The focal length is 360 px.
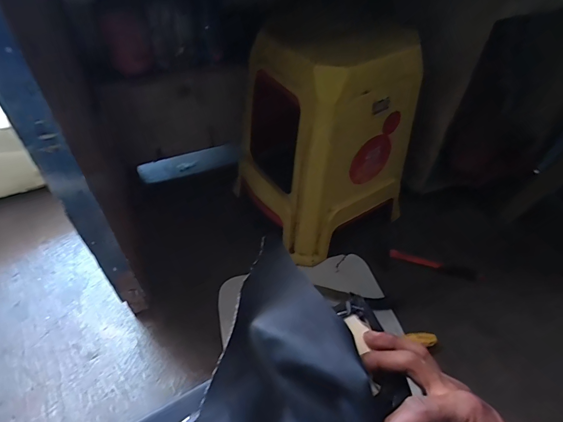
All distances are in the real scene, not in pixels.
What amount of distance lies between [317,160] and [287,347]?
0.45 m

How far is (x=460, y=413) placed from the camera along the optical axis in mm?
286

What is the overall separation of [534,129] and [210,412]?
44.38 inches

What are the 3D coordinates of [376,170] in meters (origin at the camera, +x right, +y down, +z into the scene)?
(0.212, -0.091, 0.806)

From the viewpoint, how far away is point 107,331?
774 millimetres

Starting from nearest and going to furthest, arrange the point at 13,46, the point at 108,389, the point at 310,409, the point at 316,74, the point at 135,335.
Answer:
the point at 310,409, the point at 13,46, the point at 316,74, the point at 108,389, the point at 135,335

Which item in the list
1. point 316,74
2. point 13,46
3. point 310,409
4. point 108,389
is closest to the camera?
point 310,409

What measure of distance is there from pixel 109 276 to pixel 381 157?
0.61 meters

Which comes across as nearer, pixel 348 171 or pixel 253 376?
pixel 253 376

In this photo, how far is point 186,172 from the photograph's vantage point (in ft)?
3.63

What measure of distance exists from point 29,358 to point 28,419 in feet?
0.40

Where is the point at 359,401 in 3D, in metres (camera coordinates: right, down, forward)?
(0.063, 0.153, 0.288)

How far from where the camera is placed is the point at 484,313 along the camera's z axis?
2.750ft

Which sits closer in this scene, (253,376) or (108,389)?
(253,376)

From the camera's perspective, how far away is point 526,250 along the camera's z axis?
3.136 feet

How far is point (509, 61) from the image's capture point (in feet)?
3.06

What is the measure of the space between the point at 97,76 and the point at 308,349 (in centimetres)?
71.5

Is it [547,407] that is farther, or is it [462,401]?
[547,407]

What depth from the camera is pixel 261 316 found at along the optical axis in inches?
12.97

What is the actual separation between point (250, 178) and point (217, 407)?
658mm

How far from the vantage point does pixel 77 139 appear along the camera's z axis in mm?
733

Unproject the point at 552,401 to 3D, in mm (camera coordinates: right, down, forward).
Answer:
(557, 392, 748)

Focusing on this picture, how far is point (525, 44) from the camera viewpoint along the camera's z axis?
2.722 feet
